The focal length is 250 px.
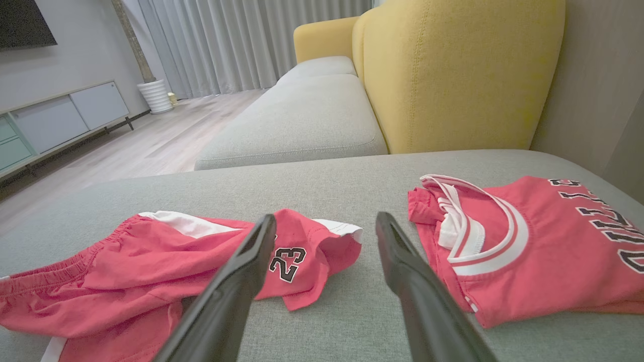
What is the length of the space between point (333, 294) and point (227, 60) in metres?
4.109

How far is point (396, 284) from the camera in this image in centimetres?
8.4

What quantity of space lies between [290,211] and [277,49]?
384.5 centimetres

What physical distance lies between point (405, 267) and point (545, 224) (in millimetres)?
244

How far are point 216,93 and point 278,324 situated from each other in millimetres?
4265

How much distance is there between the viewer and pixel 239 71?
356.1cm

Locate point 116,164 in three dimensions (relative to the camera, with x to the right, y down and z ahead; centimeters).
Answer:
(-149.3, -26.7, 176.2)

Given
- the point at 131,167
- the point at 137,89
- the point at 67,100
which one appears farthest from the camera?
the point at 137,89

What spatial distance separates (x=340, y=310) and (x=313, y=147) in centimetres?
49.8

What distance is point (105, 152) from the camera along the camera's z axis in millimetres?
2062

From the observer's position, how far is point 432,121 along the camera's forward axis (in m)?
0.544

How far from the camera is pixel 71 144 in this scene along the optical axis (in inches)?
77.93

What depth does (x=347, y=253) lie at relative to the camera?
0.763 ft

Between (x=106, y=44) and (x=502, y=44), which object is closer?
(x=502, y=44)

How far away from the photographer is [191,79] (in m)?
3.668

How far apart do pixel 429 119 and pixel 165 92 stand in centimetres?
365.1

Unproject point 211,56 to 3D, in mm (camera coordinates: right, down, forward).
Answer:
(-1585, -2072, 3476)

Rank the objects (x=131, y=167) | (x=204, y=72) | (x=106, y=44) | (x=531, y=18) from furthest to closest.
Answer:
(x=204, y=72) > (x=106, y=44) > (x=131, y=167) > (x=531, y=18)

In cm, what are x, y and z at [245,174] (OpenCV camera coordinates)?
(-14.9, -5.1, 47.9)

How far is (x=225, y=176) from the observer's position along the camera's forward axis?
0.484 m

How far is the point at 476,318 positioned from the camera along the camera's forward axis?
0.657 ft

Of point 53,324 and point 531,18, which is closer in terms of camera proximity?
point 53,324

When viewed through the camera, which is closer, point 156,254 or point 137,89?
point 156,254
